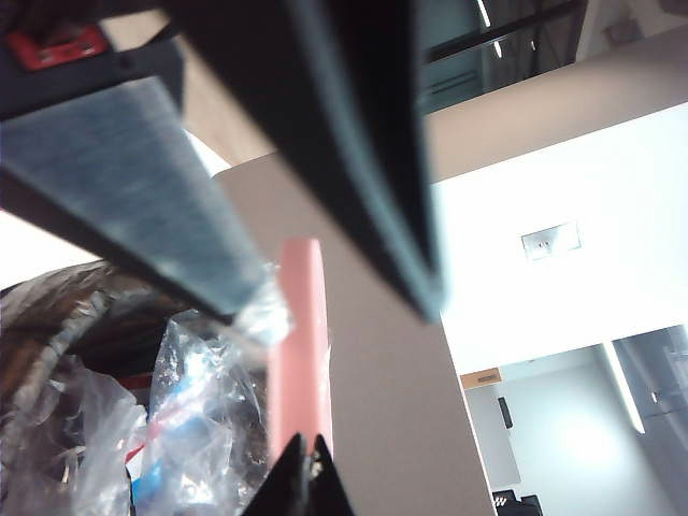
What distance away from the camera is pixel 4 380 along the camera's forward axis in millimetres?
140

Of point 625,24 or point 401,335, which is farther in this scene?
point 625,24

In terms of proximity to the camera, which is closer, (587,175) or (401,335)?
(401,335)

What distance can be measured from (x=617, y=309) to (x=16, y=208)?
2.384 meters

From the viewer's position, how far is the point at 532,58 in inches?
175.15

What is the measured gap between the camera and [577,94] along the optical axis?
238.1cm

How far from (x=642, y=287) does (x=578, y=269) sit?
28.4cm

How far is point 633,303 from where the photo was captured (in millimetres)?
2119

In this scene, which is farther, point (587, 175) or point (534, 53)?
point (534, 53)

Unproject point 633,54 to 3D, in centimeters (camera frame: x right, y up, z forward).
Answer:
(147.8, 105.5, 255.6)

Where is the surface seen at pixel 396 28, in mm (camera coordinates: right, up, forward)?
(8, 37, 81)

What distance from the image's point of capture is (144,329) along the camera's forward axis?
234 millimetres

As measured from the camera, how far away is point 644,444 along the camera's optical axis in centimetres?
489.7

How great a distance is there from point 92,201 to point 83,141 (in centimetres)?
1.3

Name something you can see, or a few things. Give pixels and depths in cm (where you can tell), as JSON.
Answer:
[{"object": "black bag", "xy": [65, 312], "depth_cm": 16.5}, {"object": "pink ring", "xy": [302, 344]}]

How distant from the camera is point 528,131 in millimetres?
2213

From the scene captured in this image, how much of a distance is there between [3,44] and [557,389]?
580.8 cm

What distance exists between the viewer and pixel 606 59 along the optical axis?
104.27 inches
